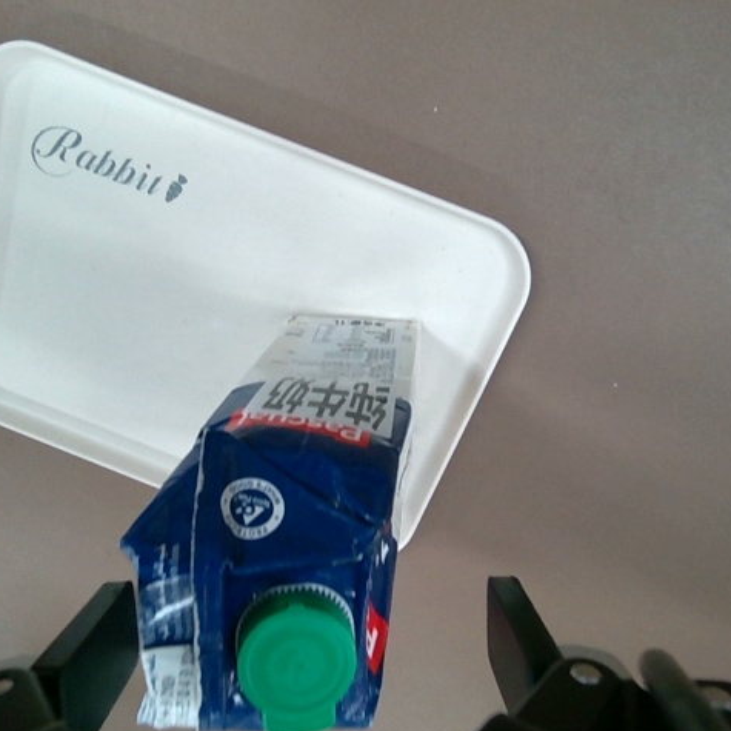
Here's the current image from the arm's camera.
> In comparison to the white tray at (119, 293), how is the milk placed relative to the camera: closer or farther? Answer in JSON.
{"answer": "closer"}
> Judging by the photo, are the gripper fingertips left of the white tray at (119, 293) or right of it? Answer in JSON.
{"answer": "right"}
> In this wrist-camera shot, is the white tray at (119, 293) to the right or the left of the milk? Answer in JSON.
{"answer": "left"}
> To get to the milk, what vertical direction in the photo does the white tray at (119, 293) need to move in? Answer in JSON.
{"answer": "down"}
